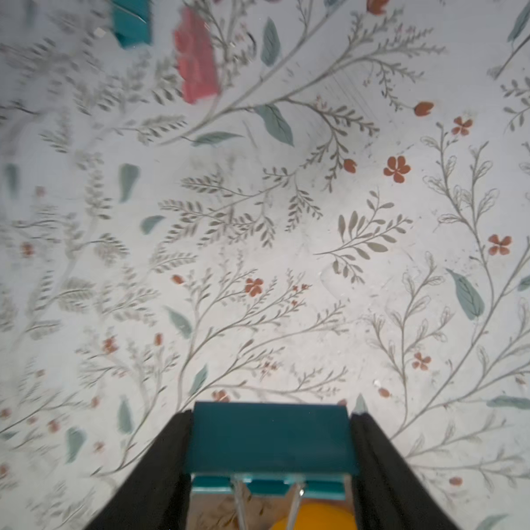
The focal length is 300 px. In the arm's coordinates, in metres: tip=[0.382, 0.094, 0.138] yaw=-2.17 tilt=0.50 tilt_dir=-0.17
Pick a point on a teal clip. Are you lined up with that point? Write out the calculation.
Teal clip: at (270, 443)
Spot straight below the gripper: (277, 429)
Error right in the image ~ -0.001 m
Error up in the image ~ 0.001 m
Image right, in the arm's axes = (cos(yaw), sin(yaw)) = (cos(-2.17), sin(-2.17)) = (-0.564, -0.826)
Image up, in the arm's axes = (-sin(yaw), cos(yaw)) = (0.826, -0.564)
Move = error right * image right + error up * image up = -0.001 * (-0.564, -0.826) + 0.001 * (0.826, -0.564) = (0.001, 0.000) m
New position = tip + move = (0.382, 0.094) + (0.001, 0.000) = (0.383, 0.094) m
Distance to move = sqrt(0.001**2 + 0.000**2) = 0.001 m
Lined up (within 0.02 m)? 0.001 < 0.02, so yes
